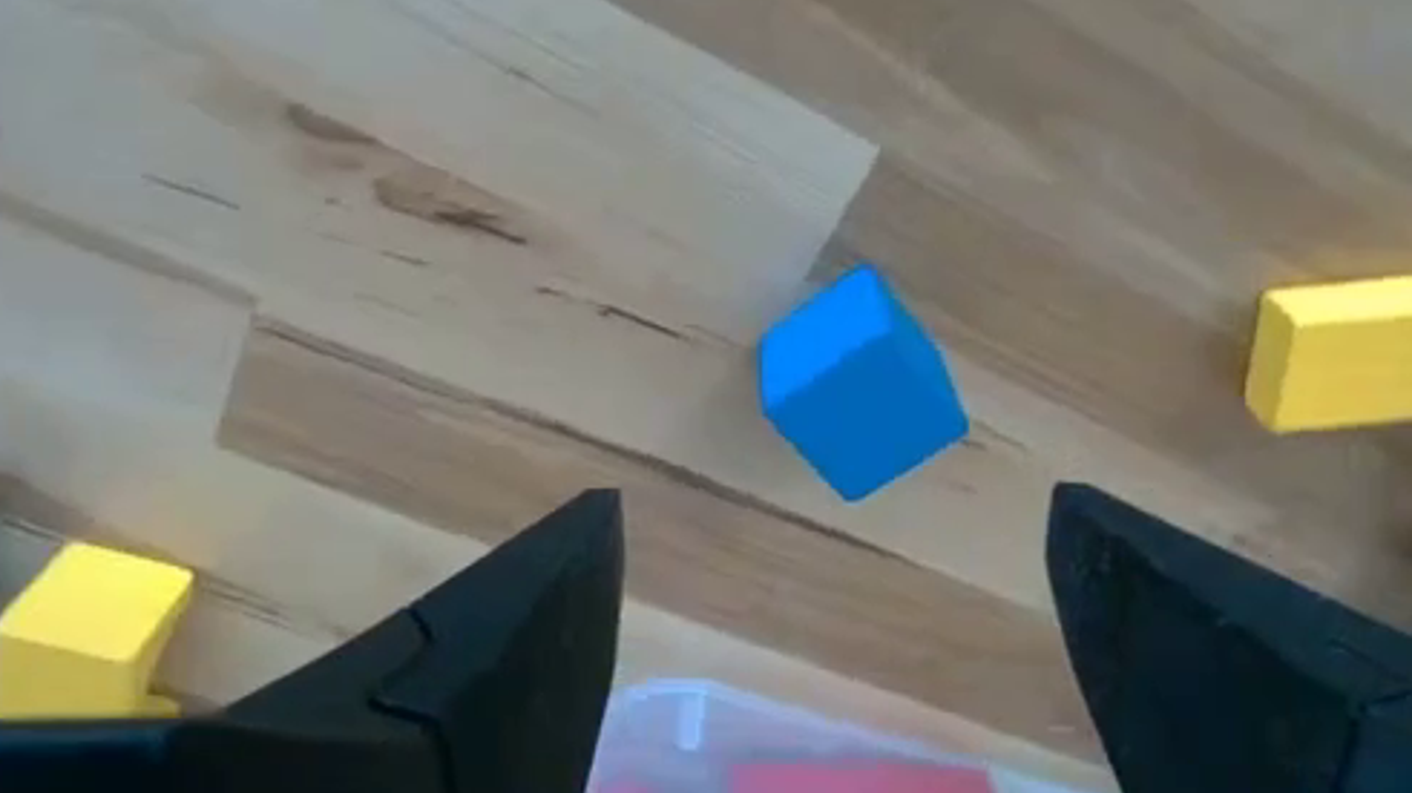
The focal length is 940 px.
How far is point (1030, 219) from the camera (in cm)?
19.5
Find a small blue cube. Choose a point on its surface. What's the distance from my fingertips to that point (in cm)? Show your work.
Where the fingertips would meet: at (845, 524), depth ≈ 10.9 cm
Small blue cube: at (861, 383), depth ≈ 17.6 cm
Ahead = object depth − fingertip depth = 17.6 − 10.9 = 6.7 cm
Right of the fingertips ≈ 0.9 cm
Down from the fingertips ≈ -1.5 cm
Straight-line distance = √(ahead² + right² + down²) = √(6.7² + 0.9² + (-1.5)²) = 6.9 cm
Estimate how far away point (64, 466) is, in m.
0.22
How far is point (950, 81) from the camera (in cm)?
18.0
